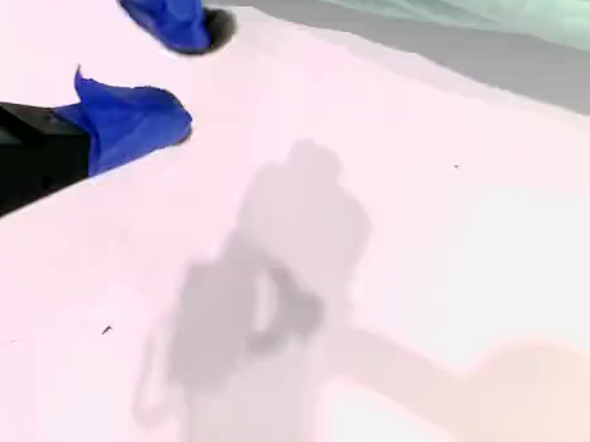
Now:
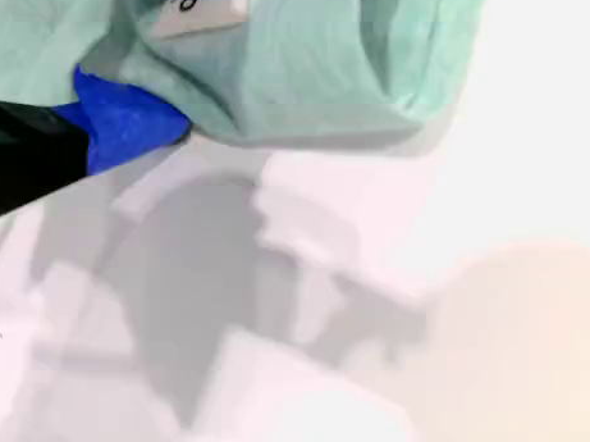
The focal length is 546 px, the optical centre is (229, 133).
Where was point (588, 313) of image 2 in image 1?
out of view
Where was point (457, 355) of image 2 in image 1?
out of view
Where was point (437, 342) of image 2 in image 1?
out of view
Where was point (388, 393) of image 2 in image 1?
out of view
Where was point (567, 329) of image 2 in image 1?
out of view
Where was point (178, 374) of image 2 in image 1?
out of view
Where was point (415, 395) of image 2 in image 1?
out of view
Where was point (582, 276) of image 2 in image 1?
out of view
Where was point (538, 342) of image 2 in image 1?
out of view
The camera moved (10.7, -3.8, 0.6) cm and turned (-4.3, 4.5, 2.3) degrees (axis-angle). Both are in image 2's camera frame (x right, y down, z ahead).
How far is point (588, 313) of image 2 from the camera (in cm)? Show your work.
Match in image 1: out of view, so can't triangulate
Estimated depth ≈ 9.9 cm
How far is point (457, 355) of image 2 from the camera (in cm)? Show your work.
Match in image 1: out of view, so can't triangulate
Estimated depth ≈ 10.8 cm
